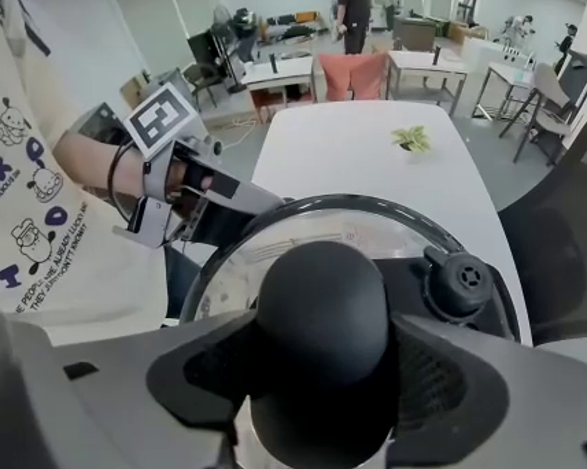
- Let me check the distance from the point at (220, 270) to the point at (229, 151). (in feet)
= 6.6
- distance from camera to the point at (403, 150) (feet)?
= 1.5
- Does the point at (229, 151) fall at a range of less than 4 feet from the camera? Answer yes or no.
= no
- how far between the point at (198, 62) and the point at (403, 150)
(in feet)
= 14.7
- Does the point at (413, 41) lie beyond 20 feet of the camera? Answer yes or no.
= no
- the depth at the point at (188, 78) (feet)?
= 9.3
